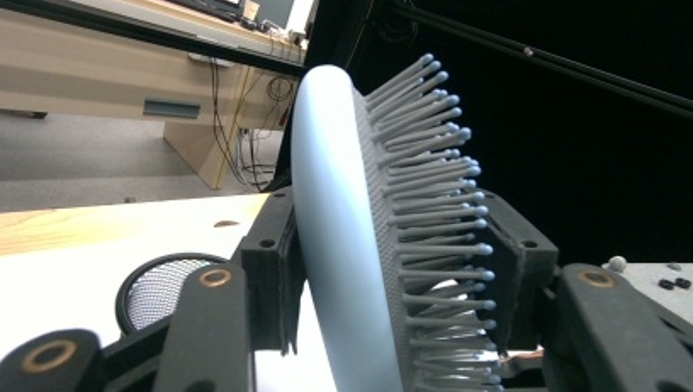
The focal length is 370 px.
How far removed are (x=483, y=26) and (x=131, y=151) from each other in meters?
1.629

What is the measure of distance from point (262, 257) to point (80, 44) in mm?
1382

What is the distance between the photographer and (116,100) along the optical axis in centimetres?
126.4

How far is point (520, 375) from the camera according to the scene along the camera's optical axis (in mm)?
167

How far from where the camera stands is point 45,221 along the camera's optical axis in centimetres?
38.3

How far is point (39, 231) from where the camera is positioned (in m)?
0.369

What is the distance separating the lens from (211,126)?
1639 millimetres

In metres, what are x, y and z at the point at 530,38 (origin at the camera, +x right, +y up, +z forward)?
(0.561, 0.482, 1.121)

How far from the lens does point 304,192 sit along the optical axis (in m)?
0.078

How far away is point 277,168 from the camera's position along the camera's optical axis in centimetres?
160.0

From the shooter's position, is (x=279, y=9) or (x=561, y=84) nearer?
(x=561, y=84)

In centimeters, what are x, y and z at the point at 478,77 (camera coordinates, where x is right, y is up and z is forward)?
(44.5, 40.3, 124.7)

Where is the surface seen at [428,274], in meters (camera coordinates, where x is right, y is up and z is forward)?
(0.018, -0.017, 0.081)

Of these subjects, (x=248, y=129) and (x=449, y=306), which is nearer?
(x=449, y=306)

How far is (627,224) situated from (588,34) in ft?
1.768

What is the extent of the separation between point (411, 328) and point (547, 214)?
1240 mm

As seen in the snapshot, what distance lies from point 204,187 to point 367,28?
1020 millimetres

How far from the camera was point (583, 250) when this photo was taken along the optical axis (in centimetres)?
110.1

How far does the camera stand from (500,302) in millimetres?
80

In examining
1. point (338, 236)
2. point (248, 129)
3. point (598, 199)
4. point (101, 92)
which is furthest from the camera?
point (248, 129)

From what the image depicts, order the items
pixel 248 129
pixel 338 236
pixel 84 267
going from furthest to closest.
1. pixel 248 129
2. pixel 84 267
3. pixel 338 236

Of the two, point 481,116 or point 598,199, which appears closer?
point 598,199

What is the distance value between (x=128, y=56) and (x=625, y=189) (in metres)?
1.573
